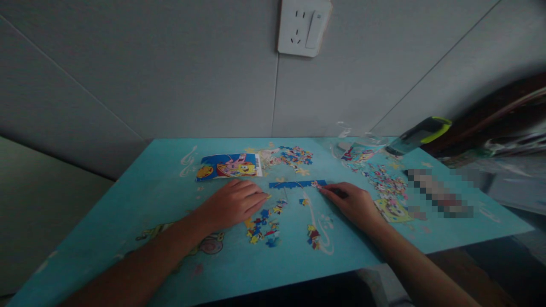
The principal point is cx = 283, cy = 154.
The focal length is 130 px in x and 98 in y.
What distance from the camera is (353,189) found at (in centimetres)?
28.3

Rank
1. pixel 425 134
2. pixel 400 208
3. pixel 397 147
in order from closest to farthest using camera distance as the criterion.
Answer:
pixel 400 208
pixel 425 134
pixel 397 147

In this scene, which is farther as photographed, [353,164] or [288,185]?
[353,164]

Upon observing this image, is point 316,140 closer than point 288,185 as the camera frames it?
No

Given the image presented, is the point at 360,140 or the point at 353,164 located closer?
the point at 360,140

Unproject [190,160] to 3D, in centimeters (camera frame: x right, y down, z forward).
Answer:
(-26.0, 2.3, 37.1)

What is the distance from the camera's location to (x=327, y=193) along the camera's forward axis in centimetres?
31.5

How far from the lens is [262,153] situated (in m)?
0.42

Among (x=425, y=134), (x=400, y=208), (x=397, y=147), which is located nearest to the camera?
(x=400, y=208)

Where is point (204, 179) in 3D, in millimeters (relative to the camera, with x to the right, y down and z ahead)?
(-190, 81, 319)

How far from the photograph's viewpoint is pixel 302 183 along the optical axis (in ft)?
1.14

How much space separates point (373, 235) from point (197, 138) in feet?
1.88

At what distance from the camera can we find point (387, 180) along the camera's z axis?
388mm

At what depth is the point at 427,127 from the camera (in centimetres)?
37.8

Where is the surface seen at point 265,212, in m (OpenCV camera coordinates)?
(-0.038, 0.166, 0.283)

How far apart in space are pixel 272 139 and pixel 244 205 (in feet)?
1.04

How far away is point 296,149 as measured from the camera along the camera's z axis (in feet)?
1.48

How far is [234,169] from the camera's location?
34.3cm

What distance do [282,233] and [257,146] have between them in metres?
0.31

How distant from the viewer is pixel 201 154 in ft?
1.27

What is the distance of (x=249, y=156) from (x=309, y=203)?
22.7 cm

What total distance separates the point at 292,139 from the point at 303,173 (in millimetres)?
189

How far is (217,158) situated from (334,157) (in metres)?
0.36
